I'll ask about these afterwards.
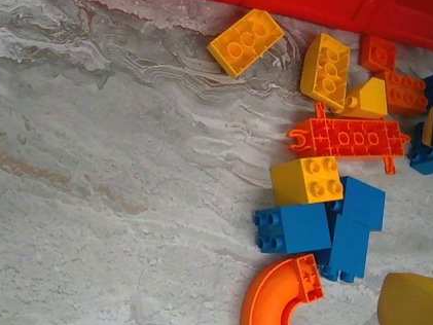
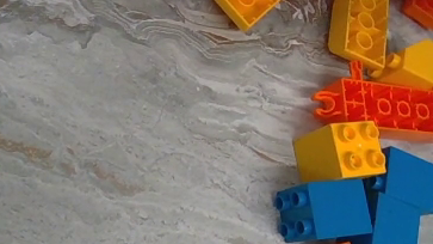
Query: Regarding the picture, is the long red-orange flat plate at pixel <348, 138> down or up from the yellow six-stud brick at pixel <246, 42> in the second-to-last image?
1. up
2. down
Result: 2.
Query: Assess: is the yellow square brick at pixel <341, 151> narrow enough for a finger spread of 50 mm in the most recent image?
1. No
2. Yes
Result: 2.
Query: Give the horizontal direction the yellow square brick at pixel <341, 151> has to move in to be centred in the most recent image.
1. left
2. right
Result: 1.
